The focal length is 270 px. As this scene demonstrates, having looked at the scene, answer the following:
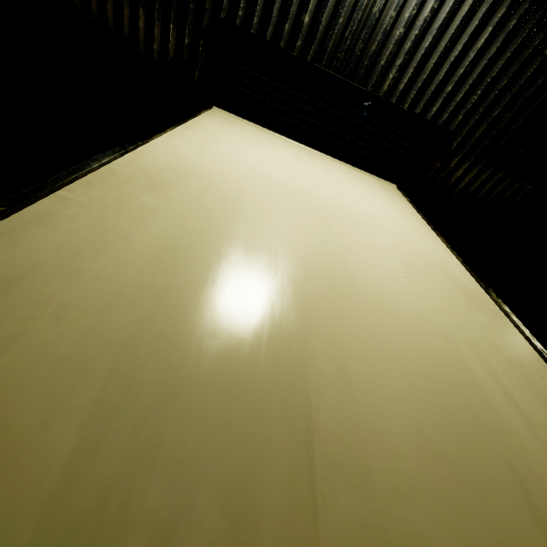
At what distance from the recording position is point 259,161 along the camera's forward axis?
7.92ft

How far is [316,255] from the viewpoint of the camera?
1.51m

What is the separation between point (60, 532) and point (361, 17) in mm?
4028

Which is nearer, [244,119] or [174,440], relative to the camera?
[174,440]

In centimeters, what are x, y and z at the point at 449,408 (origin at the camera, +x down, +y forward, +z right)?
(50, 101, 65)

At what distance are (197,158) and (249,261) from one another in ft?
3.66

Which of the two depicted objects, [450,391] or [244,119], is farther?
[244,119]

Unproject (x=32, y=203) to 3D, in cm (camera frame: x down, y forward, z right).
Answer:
(-26, 101, -89)

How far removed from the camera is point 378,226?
2.27 m

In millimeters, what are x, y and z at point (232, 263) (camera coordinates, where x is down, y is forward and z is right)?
(-43, 1186, -176)

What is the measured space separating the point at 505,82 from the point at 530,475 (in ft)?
12.8

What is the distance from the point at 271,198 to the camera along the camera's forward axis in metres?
1.88

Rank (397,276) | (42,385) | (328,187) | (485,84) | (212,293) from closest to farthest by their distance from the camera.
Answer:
(42,385) → (212,293) → (397,276) → (328,187) → (485,84)

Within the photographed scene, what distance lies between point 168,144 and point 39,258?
4.59 ft

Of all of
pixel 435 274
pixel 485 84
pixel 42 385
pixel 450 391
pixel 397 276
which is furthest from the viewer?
pixel 485 84

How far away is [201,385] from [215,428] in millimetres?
117

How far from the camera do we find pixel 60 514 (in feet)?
1.57

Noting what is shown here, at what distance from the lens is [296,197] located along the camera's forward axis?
208cm

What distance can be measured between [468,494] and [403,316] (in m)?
0.72

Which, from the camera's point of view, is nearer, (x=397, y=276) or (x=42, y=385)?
(x=42, y=385)

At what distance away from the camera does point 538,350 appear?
159 cm

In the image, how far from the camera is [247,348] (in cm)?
88

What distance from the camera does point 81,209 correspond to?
3.58 ft
